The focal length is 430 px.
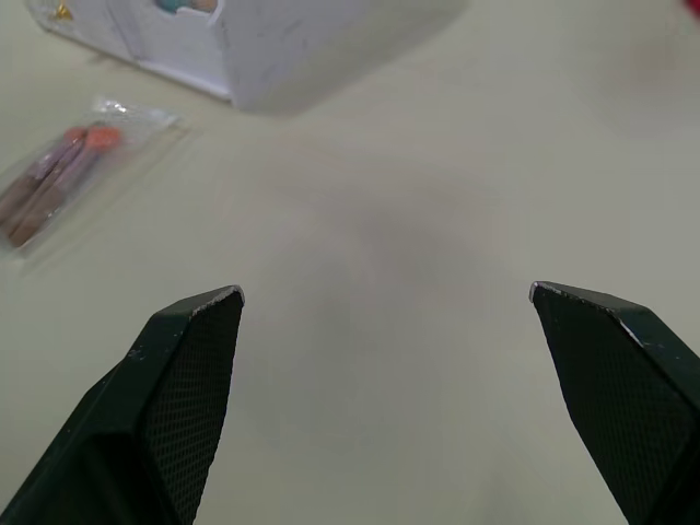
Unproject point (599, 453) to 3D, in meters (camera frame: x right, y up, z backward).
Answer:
(0.045, -0.034, -0.076)

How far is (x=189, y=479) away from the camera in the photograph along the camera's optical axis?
68 mm

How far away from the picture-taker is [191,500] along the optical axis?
6.9 cm

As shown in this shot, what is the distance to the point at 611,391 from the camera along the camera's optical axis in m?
0.072

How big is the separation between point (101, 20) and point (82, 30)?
46 mm

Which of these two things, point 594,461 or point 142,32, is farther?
point 142,32

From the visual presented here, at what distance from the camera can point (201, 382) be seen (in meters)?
0.074

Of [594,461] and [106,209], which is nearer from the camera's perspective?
[594,461]

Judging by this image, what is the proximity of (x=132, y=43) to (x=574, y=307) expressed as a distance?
390 millimetres

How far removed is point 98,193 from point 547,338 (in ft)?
0.886

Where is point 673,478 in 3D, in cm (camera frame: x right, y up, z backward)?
(4.5, -3.0, -5.9)

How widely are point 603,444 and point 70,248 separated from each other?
0.266 meters

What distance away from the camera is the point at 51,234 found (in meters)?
0.251

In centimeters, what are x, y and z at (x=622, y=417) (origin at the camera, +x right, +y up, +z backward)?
(4.4, -2.5, -6.9)

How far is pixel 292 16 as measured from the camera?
318 mm

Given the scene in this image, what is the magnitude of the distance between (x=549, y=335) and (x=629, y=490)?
0.034m

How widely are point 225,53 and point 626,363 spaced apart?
29.7cm

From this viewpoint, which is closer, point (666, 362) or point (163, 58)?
point (666, 362)

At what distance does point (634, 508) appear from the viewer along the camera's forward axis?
0.066 m

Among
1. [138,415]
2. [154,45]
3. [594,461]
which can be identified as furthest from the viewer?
[154,45]

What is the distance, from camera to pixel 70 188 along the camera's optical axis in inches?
10.69

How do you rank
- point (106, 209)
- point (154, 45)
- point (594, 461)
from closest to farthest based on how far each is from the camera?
point (594, 461)
point (106, 209)
point (154, 45)

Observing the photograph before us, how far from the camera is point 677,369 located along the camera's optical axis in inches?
2.40
